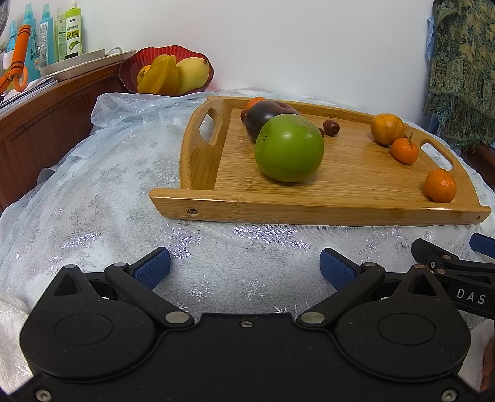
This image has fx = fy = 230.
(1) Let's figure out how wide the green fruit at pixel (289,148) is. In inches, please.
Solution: 2.2in
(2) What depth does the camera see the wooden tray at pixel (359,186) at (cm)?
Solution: 21.1cm
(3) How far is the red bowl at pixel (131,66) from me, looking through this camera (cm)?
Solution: 43.2cm
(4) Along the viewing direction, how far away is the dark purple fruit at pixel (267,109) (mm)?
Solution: 233mm
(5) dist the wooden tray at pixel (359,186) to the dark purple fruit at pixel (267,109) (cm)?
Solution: 12.4cm
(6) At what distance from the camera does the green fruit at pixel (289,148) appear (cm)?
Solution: 17.2cm
